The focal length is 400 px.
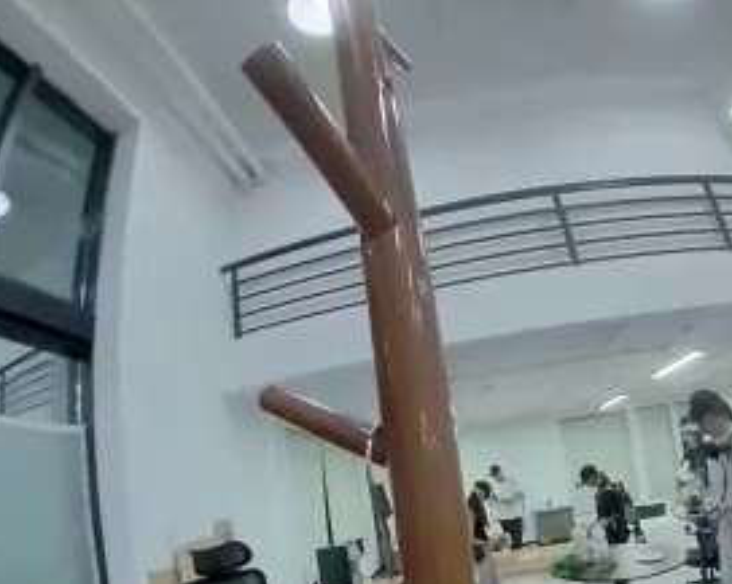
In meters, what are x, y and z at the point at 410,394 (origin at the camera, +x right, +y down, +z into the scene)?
(0.019, 0.042, 0.168)

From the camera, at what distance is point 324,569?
163.77 inches

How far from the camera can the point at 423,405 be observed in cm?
16.6

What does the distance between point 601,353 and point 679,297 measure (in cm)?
121.2

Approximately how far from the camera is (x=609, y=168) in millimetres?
4085

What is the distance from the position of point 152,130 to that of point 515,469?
772.5 centimetres

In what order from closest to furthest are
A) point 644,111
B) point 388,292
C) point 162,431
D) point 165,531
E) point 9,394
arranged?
point 388,292, point 9,394, point 165,531, point 162,431, point 644,111

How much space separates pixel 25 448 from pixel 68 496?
1.448 ft

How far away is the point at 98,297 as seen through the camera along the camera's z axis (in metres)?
2.946

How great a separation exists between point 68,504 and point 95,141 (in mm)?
3229

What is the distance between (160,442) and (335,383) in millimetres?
1847

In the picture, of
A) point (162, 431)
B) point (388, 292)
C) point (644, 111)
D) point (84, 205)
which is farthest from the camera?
point (644, 111)

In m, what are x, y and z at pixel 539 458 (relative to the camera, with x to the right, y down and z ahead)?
(3.466, 3.084, 7.110)

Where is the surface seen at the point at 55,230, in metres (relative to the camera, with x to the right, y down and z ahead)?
(-2.420, -0.661, 2.977)

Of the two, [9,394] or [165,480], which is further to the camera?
[165,480]

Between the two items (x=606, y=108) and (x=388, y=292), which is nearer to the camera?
(x=388, y=292)

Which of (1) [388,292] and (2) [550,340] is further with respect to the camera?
(2) [550,340]

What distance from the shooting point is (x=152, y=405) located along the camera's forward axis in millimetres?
2804

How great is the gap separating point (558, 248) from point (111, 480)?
13.555 feet

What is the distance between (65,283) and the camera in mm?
2930

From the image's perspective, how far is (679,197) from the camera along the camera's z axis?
367.9 centimetres

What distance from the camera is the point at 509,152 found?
4408mm

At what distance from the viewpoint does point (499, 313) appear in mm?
3510
